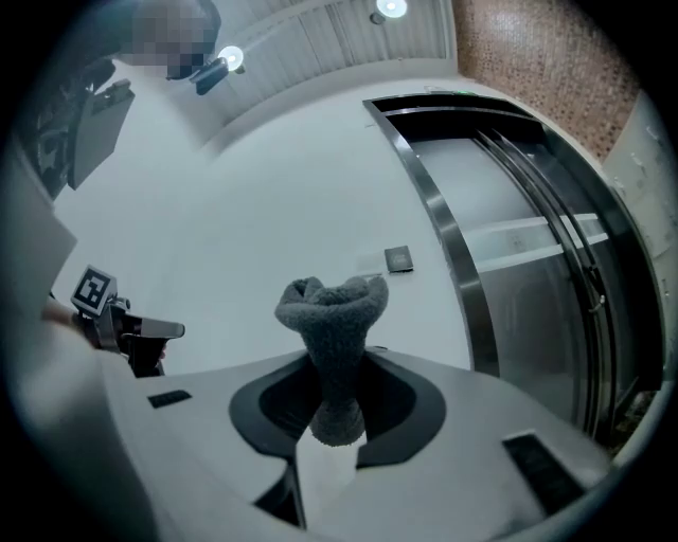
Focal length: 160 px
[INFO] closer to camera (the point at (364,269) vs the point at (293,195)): the point at (364,269)
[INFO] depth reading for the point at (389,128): 33.1 inches
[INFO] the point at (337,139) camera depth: 40.2 inches
